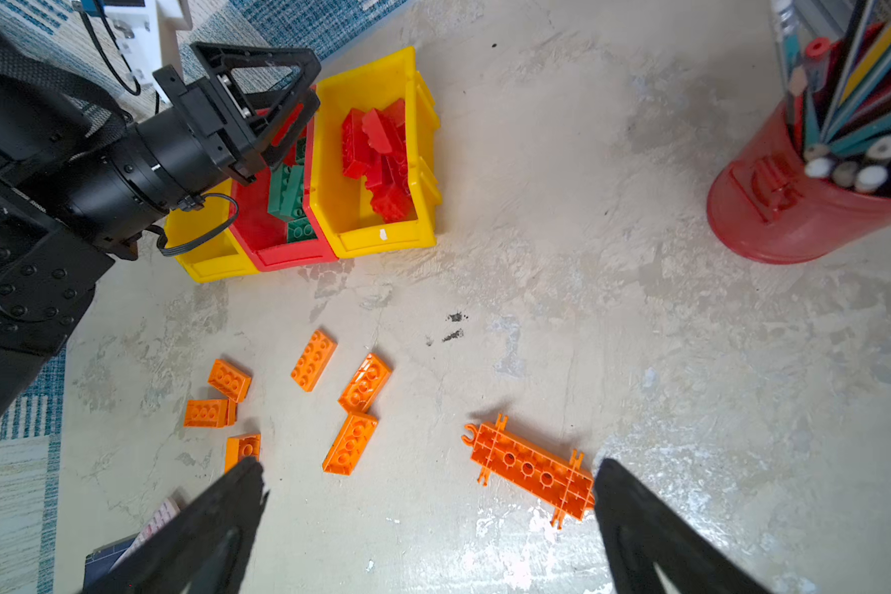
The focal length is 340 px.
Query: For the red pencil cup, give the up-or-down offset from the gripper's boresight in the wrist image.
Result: 0.033 meters up
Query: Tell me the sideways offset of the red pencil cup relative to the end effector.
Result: 0.219 meters right
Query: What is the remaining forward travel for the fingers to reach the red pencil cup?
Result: Approximately 0.140 meters
